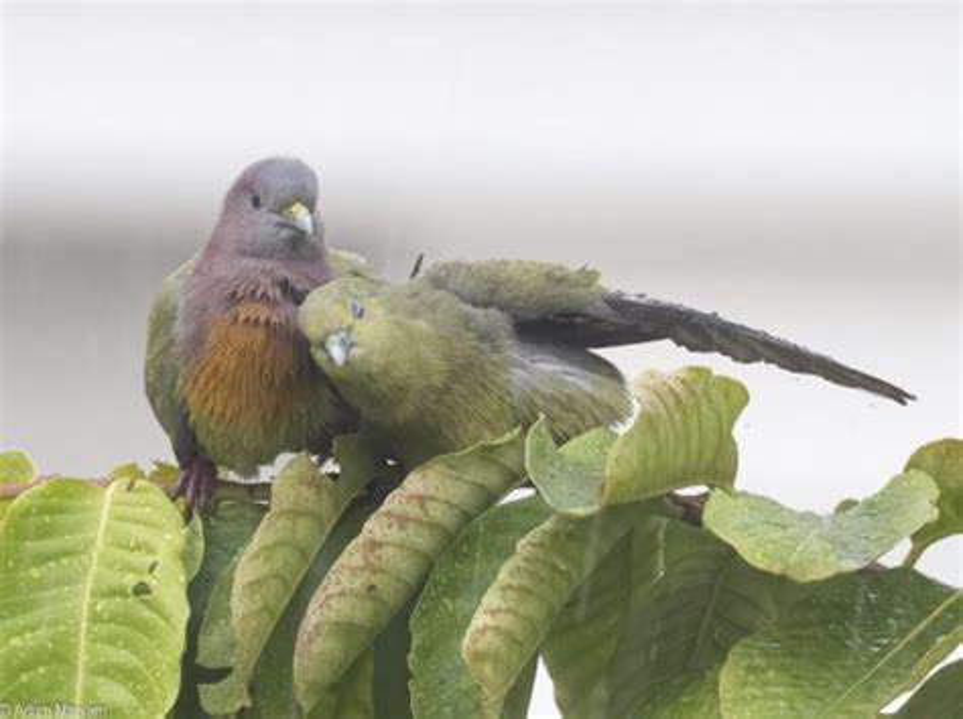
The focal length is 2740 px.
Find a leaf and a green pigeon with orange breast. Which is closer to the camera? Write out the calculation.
Leaf: at (821, 533), depth ≈ 102.7 cm
Green pigeon with orange breast: at (246, 334), depth ≈ 125.4 cm
Depths: 102.7 < 125.4
Closer: leaf
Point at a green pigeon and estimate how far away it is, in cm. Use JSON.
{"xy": [512, 352], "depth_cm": 124.1}
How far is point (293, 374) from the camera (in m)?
1.249
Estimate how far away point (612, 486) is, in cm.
102.3
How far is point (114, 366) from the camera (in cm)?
162.8
